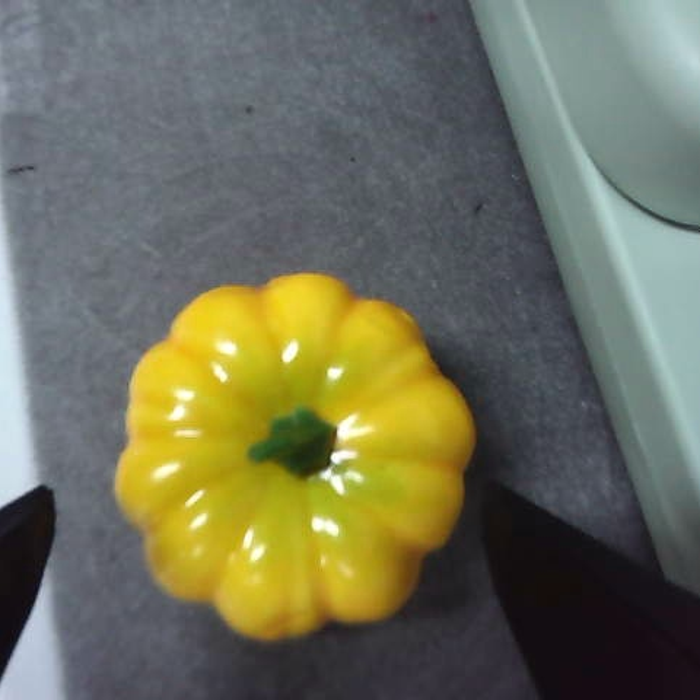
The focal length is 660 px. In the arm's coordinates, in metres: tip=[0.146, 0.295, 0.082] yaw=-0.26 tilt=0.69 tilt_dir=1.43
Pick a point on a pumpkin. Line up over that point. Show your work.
Pumpkin: pixel (298, 454)
Spot straight below the gripper: (273, 507)
Gap right in the picture ≈ 0.004 m
Gap up in the picture ≈ 0.010 m
Picture right, in the arm's axes = (cos(yaw), sin(yaw)) = (cos(-0.26), sin(-0.26)) = (0.966, -0.257)
Picture up, in the arm's axes = (-sin(yaw), cos(yaw)) = (0.257, 0.966)
Move = gap right * picture right + gap up * picture up = 0.004 * (0.966, -0.257) + 0.010 * (0.257, 0.966) = (0.006, 0.009) m
New position = tip + move = (0.146, 0.295) + (0.006, 0.009) = (0.152, 0.304) m
Distance to move = sqrt(0.006^2 + 0.009^2) = 0.011 m
Already lined up (within 0.02 m)? 0.011 < 0.02, so yes
